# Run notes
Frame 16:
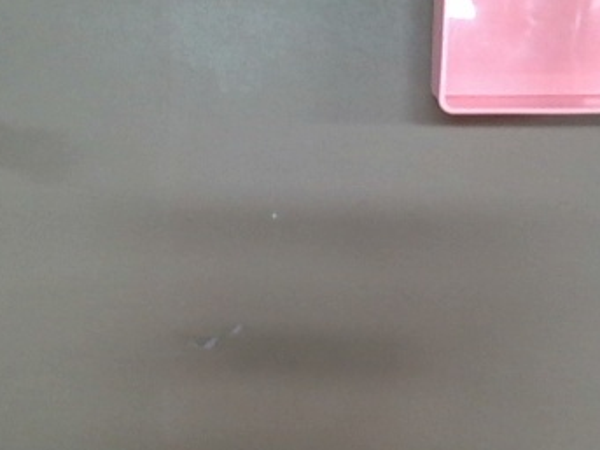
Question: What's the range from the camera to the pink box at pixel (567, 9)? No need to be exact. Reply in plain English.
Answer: 47cm from the camera.

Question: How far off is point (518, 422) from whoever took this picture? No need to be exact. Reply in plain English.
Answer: I'd say 52cm.

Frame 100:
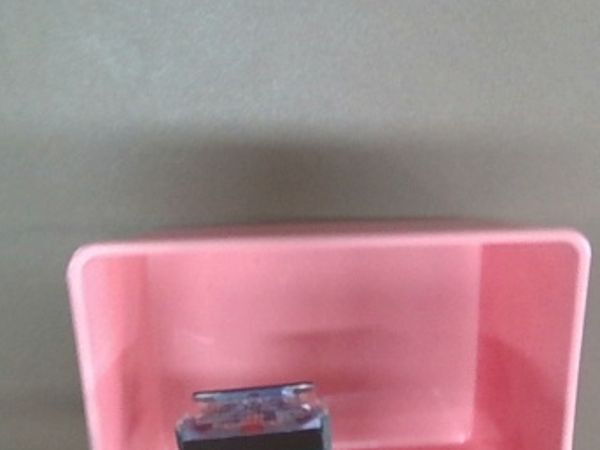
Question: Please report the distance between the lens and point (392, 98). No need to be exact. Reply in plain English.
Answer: Somewhere near 25cm.

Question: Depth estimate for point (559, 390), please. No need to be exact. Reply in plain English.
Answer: Approximately 20cm.

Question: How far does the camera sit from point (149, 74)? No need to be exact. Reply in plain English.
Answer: Roughly 24cm.

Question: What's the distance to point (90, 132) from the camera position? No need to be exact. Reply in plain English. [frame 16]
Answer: Around 48cm.

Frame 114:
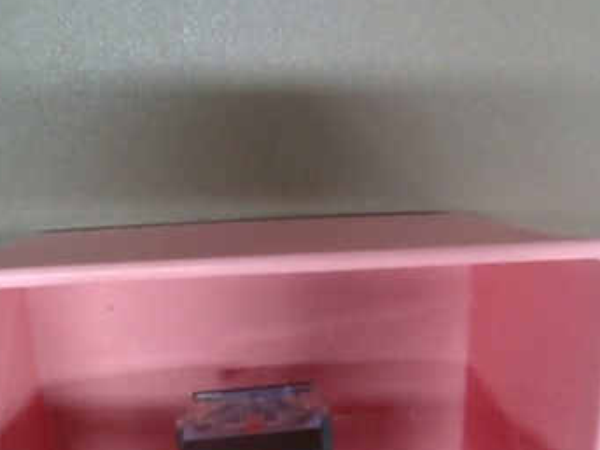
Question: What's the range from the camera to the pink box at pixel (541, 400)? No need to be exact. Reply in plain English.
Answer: That's 16cm.

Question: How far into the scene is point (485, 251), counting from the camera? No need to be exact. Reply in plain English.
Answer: Looks like 13cm.

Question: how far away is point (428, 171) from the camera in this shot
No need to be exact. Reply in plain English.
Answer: Somewhere near 20cm.

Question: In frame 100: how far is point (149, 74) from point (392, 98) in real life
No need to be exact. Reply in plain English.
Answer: Best guess: 9cm.

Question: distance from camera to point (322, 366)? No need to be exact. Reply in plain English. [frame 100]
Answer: Approximately 26cm.

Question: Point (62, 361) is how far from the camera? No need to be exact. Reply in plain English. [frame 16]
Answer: Around 51cm.

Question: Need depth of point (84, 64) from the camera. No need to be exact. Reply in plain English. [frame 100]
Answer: 24cm or so.

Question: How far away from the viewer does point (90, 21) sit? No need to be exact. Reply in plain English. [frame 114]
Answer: Estimated at 18cm.

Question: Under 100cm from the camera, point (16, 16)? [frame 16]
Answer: yes

